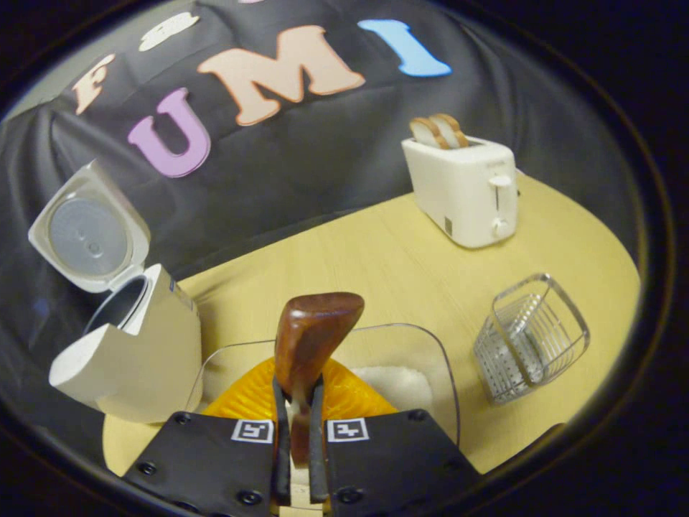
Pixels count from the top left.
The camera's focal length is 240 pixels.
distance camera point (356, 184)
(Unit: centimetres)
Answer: About 62.9 cm.
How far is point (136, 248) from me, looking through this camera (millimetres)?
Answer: About 268 mm.
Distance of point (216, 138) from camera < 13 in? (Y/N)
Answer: N.
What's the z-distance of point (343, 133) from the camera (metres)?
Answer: About 0.530 m.
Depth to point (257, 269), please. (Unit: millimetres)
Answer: About 485 mm.
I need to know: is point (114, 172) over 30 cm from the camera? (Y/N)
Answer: Y.
